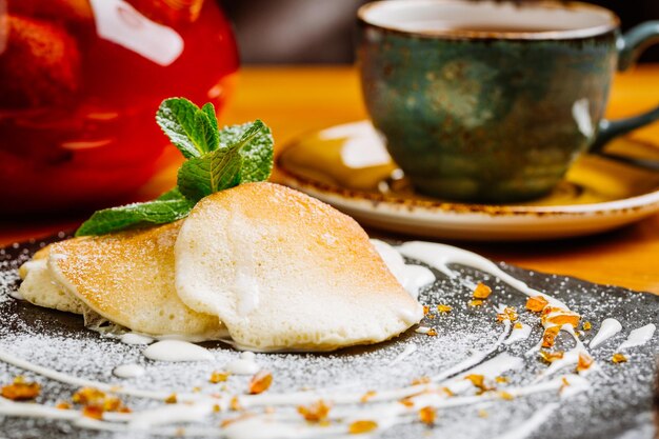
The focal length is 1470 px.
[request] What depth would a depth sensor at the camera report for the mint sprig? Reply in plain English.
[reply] Close to 16.7 inches.
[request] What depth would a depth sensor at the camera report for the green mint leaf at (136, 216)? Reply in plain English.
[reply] Close to 16.9 inches.
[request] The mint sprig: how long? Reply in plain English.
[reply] Estimated 2.5 inches.
